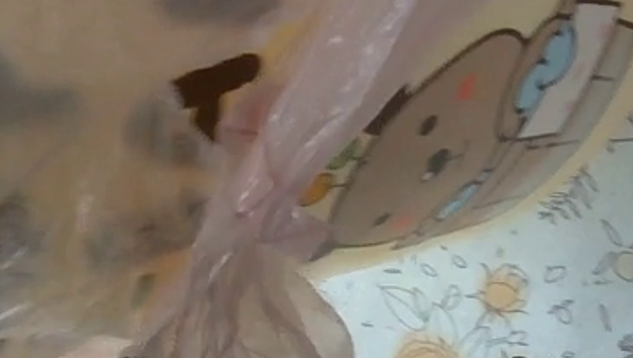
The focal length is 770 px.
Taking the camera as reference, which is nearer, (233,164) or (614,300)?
(233,164)

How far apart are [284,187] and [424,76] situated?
30 millimetres

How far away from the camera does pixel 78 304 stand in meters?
0.12

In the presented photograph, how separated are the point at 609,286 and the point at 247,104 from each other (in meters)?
0.17

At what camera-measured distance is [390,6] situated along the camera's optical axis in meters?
0.11

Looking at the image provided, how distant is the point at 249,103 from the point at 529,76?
2.84 inches

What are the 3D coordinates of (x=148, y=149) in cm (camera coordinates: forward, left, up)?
(10.5, 2.3, 0.4)

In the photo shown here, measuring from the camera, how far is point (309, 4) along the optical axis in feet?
0.35

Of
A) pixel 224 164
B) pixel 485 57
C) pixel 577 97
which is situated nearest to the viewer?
pixel 224 164

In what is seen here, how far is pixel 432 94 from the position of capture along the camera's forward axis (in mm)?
137

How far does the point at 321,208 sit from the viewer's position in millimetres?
139

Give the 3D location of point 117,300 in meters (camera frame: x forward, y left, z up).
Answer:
(0.126, 0.033, -0.020)

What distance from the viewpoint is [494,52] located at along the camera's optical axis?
0.14 meters

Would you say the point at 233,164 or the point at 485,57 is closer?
the point at 233,164

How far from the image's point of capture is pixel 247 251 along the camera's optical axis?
131 mm

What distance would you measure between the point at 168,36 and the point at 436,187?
8.4 centimetres

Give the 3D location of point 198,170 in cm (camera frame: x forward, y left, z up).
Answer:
(11.5, 1.7, 0.1)

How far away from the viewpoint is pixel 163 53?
9.7 centimetres

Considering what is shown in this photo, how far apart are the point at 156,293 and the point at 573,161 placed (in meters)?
0.16

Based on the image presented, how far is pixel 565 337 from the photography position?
0.813 ft

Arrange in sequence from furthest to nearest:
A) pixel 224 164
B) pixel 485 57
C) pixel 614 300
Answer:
pixel 614 300, pixel 485 57, pixel 224 164

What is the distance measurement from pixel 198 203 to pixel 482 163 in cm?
7.6

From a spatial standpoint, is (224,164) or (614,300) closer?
(224,164)
